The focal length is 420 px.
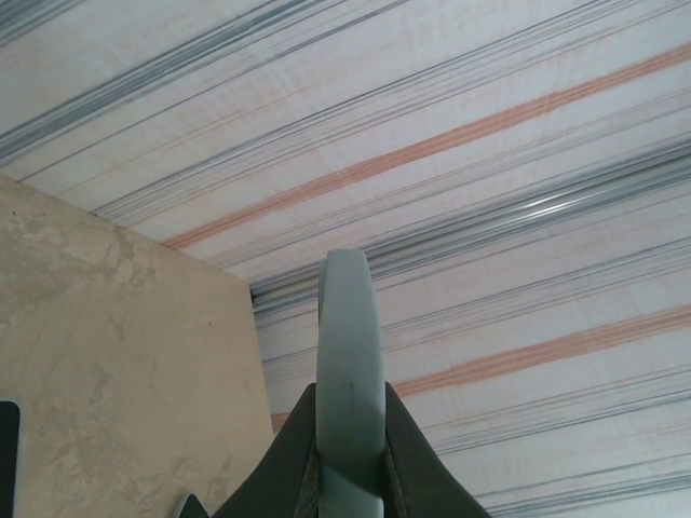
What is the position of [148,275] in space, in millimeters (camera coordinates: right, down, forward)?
(-260, 26, 565)

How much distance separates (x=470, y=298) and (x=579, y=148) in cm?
31.0

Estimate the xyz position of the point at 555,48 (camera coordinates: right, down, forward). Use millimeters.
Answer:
(220, -214, 428)

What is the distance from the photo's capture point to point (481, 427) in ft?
2.367

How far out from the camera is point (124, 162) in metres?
0.438

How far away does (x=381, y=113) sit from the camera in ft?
1.524

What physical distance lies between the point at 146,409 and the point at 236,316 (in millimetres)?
285

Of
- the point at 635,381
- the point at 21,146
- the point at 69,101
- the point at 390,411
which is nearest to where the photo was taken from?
the point at 390,411

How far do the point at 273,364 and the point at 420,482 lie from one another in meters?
0.832

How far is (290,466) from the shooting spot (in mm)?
66

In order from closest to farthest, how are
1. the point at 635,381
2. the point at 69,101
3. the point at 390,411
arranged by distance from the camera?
the point at 390,411, the point at 69,101, the point at 635,381

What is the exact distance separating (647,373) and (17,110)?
34.94 inches

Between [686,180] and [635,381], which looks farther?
[686,180]

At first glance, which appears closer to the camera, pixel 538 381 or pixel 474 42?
pixel 474 42

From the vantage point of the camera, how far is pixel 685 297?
27.04 inches

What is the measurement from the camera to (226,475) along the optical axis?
0.589 meters

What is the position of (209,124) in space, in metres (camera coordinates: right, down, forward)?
(-0.130, -0.131, 0.417)

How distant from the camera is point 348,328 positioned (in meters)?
0.083

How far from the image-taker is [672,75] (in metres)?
0.518

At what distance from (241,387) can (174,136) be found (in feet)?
1.439

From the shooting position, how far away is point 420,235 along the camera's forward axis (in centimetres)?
81.1

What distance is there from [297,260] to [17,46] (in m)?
0.554

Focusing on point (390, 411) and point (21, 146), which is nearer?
point (390, 411)
